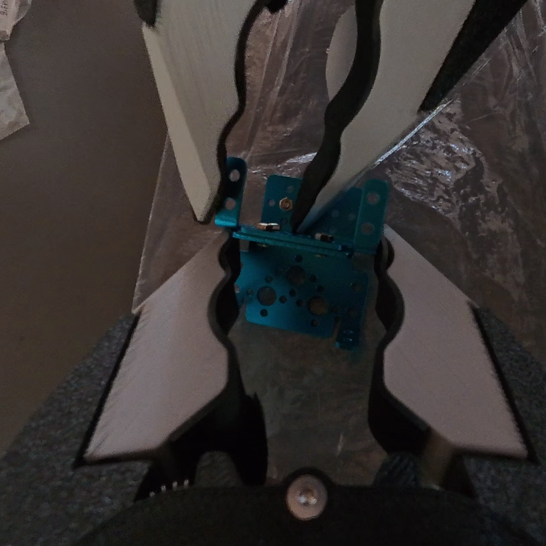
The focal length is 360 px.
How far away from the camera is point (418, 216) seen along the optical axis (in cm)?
14.7

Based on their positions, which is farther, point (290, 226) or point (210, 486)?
point (290, 226)

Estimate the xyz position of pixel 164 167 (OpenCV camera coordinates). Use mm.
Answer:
(-50, -51, 178)

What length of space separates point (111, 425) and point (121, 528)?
0.02 m

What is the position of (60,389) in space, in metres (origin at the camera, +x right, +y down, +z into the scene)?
(-0.041, 0.023, 0.078)

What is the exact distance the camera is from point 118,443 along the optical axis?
66 millimetres

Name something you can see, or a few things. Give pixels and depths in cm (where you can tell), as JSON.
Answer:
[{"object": "blue perforated bracket assembly", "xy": [296, 293], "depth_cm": 14.7}, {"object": "clear plastic bag", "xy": [481, 170]}, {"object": "dark table", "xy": [24, 254], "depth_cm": 18.2}]

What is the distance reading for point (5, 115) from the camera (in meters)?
0.20

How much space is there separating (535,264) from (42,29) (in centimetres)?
27.9

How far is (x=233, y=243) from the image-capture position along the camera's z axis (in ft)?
0.41

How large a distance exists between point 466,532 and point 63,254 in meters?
0.18

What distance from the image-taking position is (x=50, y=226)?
18.3cm

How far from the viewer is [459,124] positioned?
15.2 centimetres

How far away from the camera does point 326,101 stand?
0.551 ft

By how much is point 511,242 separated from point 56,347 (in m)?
0.20

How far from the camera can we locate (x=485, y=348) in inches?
3.01
